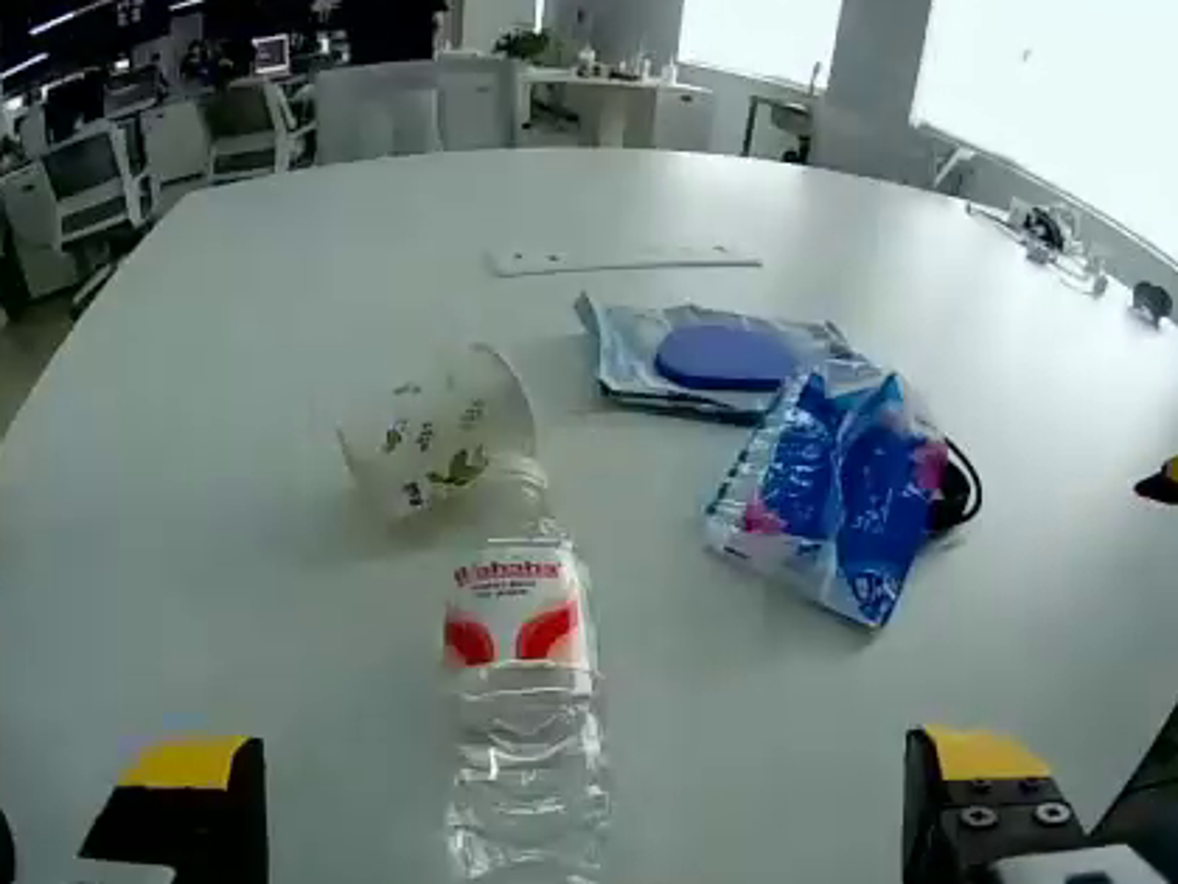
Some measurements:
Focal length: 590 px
To focus on the plastic bottle at <520, 655> instead of the blue packet at <831, 486>, should a photographer set the lens nearer or farther?
(1) farther
(2) nearer
=> 2
Which way would a fan aimed from the paper cup at the blue packet at <831, 486> push the air, right or left as seen by the camera?
(1) right
(2) left
=> 1
To put a marker next to the paper cup on the side farthest from the blue packet at <831, 486>, should it go on the left or right of the paper cup in the photo?
(1) right
(2) left
=> 2
A horizontal line sweeps down the photo from the top edge. Which of the plastic bottle at <520, 655> or the blue packet at <831, 486> does it touch first?
(1) the blue packet
(2) the plastic bottle
=> 1
Under the rule 'ignore the paper cup unless it is the nearer of it and the plastic bottle at <520, 655> to the lens', is the paper cup ignored?
(1) no
(2) yes
=> 2
